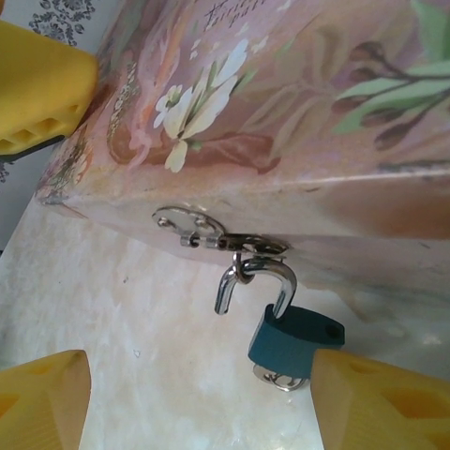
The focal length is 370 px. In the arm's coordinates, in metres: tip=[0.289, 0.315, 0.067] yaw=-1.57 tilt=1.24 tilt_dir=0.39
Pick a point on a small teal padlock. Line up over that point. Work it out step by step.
Small teal padlock: at (289, 335)
Spot straight below the gripper: (286, 388)
Gap right in the image ≈ 0.011 m
Gap up in the image ≈ 0.011 m
Image right, in the arm's axes = (cos(yaw), sin(yaw)) = (cos(-1.57), sin(-1.57)) = (0.001, -1.000)
Image up, in the arm's axes = (-sin(yaw), cos(yaw)) = (1.000, 0.001)
Move = gap right · image right + gap up · image up = 0.011 · (0.001, -1.000) + 0.011 · (1.000, 0.001) = (0.011, -0.011) m
New position = tip + move = (0.289, 0.315) + (0.011, -0.011) = (0.300, 0.304) m
Distance to move = √(0.011² + (-0.011)²) = 0.016 m
Lined up already (within 0.02 m)? 0.016 < 0.02, so yes
